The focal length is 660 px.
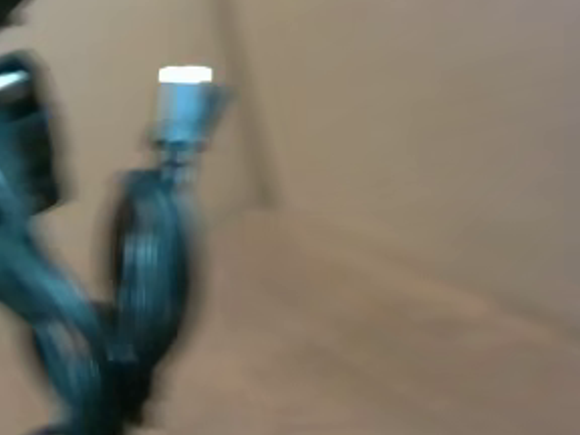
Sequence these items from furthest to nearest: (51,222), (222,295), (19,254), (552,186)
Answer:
(51,222)
(222,295)
(552,186)
(19,254)

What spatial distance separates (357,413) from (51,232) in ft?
1.872

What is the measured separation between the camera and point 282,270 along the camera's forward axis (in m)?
0.908

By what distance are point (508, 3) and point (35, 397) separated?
2.115 ft

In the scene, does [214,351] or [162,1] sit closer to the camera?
[214,351]

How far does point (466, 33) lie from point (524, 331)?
0.953 ft

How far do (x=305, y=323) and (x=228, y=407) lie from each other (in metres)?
0.156

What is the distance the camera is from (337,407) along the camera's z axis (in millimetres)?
630

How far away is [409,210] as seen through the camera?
0.807 m

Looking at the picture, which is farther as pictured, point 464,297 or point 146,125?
point 146,125

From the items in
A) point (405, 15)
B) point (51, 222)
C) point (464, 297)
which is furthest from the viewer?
point (51, 222)

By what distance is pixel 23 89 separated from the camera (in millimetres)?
253

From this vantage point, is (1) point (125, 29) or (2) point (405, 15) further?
(1) point (125, 29)

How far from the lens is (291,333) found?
763mm

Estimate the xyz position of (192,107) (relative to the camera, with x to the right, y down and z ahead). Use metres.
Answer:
(-0.030, -0.034, 0.201)

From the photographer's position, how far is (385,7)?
0.714 metres

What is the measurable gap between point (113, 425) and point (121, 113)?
0.851m

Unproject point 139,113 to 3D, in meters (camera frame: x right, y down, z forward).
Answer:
(-0.233, -0.161, 0.997)

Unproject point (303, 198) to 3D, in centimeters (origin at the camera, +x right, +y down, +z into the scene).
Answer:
(1.5, -2.8, 102.0)

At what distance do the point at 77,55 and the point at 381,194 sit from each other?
1.556 ft

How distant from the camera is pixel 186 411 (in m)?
0.669

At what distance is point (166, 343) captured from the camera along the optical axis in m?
0.177

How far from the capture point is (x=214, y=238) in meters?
1.056
